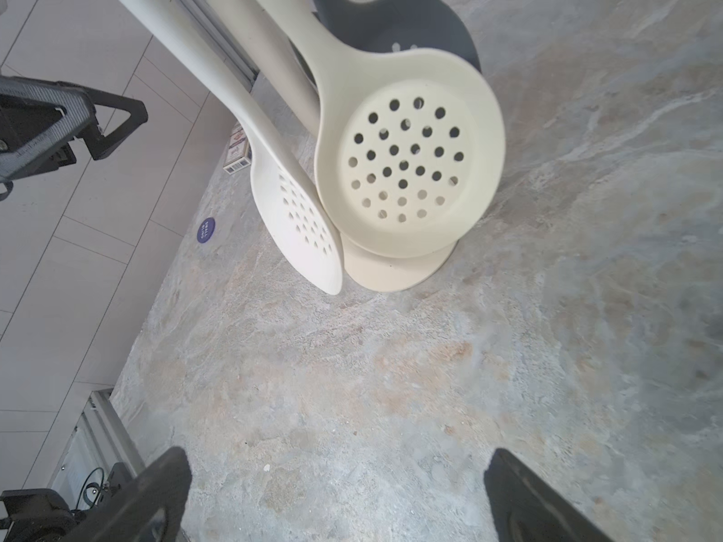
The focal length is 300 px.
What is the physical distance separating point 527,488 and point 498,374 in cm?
19.3

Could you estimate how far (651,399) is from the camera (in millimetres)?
208

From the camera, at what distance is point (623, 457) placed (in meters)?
0.203

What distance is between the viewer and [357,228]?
0.206 meters

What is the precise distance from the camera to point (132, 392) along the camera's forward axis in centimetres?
51.4

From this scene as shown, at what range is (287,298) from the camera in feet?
1.320

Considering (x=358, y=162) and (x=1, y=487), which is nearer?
(x=358, y=162)

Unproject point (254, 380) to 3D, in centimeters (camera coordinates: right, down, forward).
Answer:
(-14.1, 13.3, 38.0)

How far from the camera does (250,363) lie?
0.394 meters

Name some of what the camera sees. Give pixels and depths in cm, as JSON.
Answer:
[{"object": "small box", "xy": [238, 150], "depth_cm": 59.1}, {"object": "mint-handled cream skimmer", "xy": [407, 159], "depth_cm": 19.2}]

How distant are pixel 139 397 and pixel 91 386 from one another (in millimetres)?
200

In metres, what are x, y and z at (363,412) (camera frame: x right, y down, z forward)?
(0.000, 0.131, 0.295)

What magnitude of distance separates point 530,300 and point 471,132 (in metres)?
0.144

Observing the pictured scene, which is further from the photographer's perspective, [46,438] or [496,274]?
[46,438]

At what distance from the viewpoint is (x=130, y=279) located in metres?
0.614

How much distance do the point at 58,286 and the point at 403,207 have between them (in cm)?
67.7

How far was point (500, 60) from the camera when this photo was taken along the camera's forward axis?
362 mm

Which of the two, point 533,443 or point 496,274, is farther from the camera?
point 496,274
